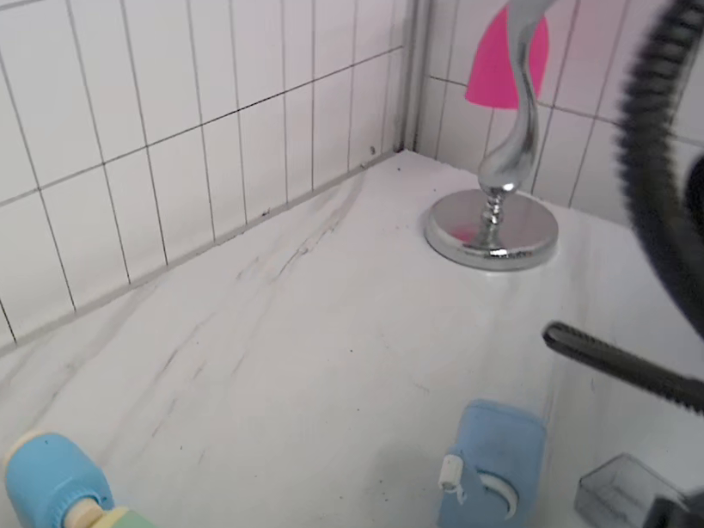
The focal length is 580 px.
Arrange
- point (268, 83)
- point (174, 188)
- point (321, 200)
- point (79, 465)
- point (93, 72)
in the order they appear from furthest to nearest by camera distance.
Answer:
point (321, 200) → point (268, 83) → point (174, 188) → point (93, 72) → point (79, 465)

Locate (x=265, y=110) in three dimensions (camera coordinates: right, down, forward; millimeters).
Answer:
(-117, -184, 768)

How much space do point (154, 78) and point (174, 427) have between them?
0.364m

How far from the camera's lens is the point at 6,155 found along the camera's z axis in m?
0.523

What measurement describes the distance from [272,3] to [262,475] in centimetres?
52.4

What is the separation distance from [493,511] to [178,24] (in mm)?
536

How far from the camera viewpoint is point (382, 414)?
1.695 ft

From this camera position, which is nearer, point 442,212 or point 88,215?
point 88,215

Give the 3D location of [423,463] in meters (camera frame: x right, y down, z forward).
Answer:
(0.053, 0.150, 0.480)

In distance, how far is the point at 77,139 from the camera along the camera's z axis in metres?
0.578

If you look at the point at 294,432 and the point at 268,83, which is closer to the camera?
the point at 294,432

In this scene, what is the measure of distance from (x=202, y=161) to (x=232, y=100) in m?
0.078

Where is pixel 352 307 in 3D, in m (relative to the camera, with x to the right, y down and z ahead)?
(-0.004, 0.045, 0.636)

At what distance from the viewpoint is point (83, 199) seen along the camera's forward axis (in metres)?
0.602

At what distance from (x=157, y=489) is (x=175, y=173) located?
38.1 cm

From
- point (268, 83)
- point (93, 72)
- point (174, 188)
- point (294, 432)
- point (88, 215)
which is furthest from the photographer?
point (268, 83)

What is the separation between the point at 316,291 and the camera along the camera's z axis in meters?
0.654

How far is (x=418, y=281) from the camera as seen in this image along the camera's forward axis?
68.1 centimetres

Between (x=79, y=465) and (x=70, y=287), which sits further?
(x=70, y=287)

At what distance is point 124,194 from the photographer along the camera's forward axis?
2.105 ft

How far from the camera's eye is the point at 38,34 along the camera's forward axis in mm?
516

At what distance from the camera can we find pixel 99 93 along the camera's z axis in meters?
0.581

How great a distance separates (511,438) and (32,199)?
0.487 metres
